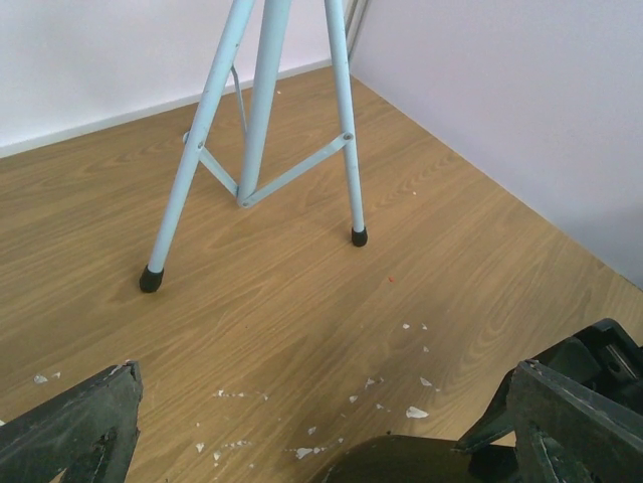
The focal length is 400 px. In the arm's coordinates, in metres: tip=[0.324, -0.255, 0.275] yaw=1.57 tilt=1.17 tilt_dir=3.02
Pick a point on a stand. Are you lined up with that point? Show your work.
Stand: at (246, 193)
Going straight down, the gripper lands: below the picture
Error right in the picture ≈ -0.028 m
Error up in the picture ≈ 0.289 m
Picture right, in the arm's axes = (cos(yaw), sin(yaw)) = (cos(1.57), sin(1.57)) = (0.001, 1.000)
Picture up, in the arm's axes = (-sin(yaw), cos(yaw)) = (-1.000, 0.001)
Move = error right × picture right + error up × picture up = -0.028 × (0.001, 1.000) + 0.289 × (-1.000, 0.001) = (-0.289, -0.028) m
Target = tip + move = (0.324, -0.255) + (-0.289, -0.028) = (0.035, -0.283) m
Length of the move = √((-0.289)² + (-0.028)²) = 0.290 m
Lined up (within 0.02 m)? 0.290 ≥ 0.02, so no
